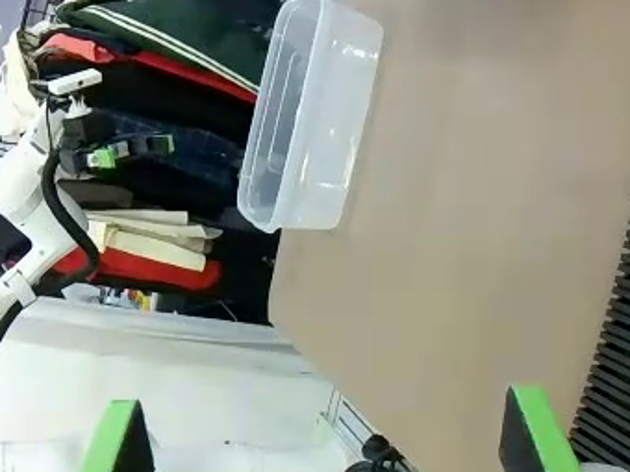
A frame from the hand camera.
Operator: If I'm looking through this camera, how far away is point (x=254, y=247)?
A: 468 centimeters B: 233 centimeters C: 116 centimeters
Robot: B
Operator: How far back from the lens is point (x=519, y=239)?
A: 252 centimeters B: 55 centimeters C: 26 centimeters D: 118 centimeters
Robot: B
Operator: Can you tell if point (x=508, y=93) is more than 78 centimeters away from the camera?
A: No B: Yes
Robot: A
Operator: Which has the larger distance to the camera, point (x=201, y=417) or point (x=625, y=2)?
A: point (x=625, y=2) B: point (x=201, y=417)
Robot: B
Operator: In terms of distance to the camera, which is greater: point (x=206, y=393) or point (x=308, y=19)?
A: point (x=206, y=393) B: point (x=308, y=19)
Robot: A
